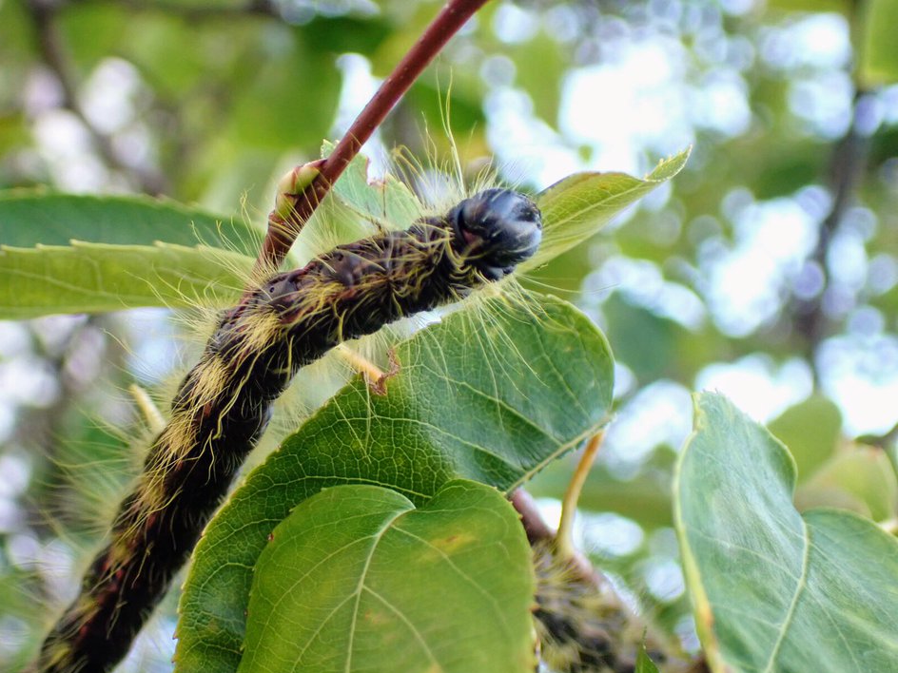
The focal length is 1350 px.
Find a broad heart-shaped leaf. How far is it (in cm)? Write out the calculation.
Pixel: (406, 447)
Edge pixels: (177, 632), (580, 314)
Size in the image = √((580 − 177)² + (632 − 314)²) = 513 px
Actual size ≈ 3.8 cm
Depth = focal length × actual size / size in the image = 1350 × 3.8 / 513 = 10.0 cm
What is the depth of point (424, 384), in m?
0.100
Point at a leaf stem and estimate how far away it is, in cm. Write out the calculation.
Pixel: (575, 497)
Edge pixels: (559, 554), (601, 429)
Size in the image = √((601 − 559)² + (554 − 429)²) = 132 px
Actual size ≈ 1.1 cm
Depth = focal length × actual size / size in the image = 1350 × 1.1 / 132 = 11.3 cm
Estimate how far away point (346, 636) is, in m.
0.088
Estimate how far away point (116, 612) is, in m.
0.117
